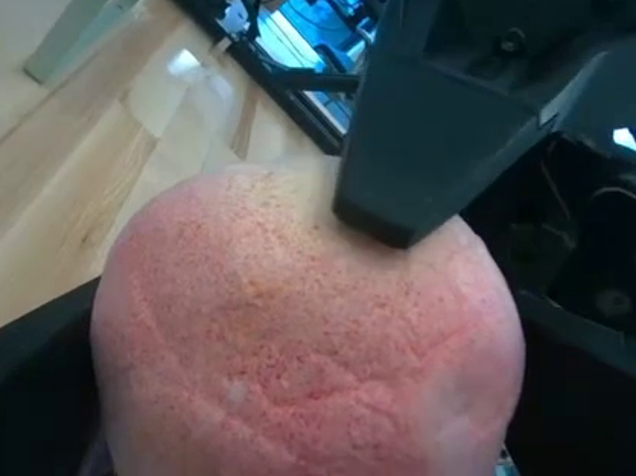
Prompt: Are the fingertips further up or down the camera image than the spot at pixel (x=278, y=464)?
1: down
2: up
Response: 2

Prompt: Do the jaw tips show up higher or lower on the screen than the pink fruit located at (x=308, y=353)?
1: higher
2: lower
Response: 1

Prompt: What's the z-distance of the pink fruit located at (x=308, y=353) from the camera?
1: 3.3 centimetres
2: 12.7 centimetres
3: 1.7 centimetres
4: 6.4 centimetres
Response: 4

